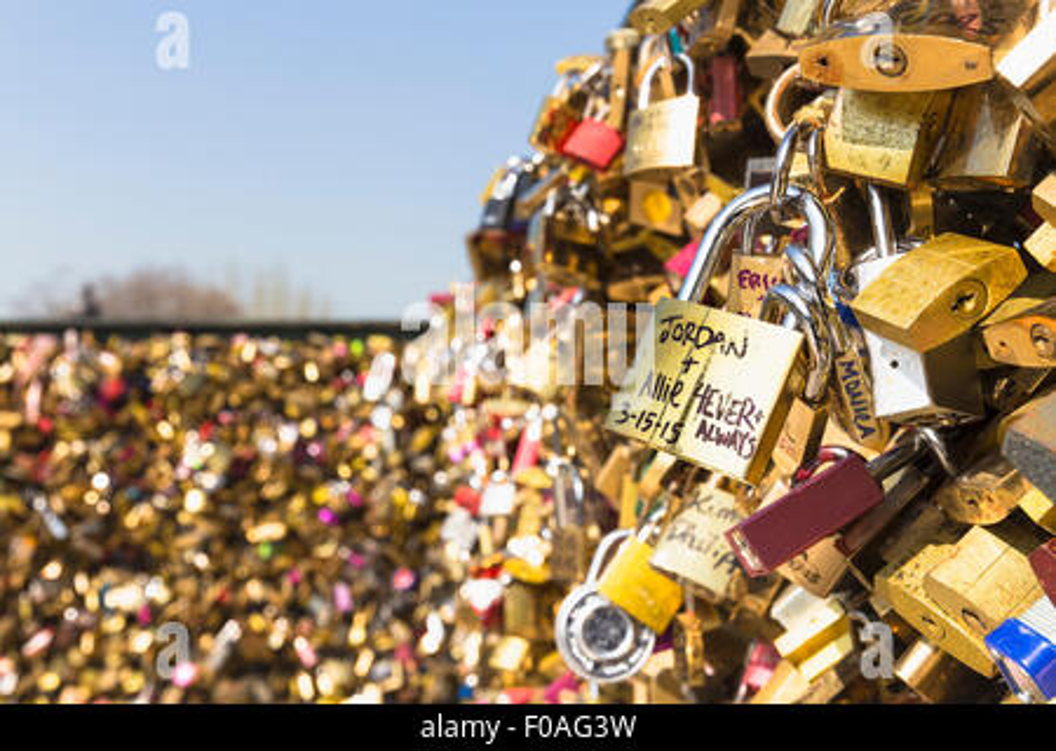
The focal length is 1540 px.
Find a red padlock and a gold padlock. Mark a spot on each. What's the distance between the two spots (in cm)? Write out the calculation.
Red padlock: pixel (817, 505), depth: about 46.6 cm
Gold padlock: pixel (939, 289), depth: about 41.6 cm
Difference across the image: about 6.7 cm
Depth difference = 46.6 - 41.6 = 5.0 cm
Total distance = sqrt(difference across the image^2 + depth difference^2) = sqrt(6.7^2 + 5.0^2) = 8.4 cm
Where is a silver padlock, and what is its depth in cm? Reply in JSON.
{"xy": [601, 627], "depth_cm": 62.0}
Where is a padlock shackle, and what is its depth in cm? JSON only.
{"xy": [738, 219], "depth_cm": 48.5}
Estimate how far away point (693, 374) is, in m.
0.468
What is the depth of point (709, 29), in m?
0.592
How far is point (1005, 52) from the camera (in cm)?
41.7
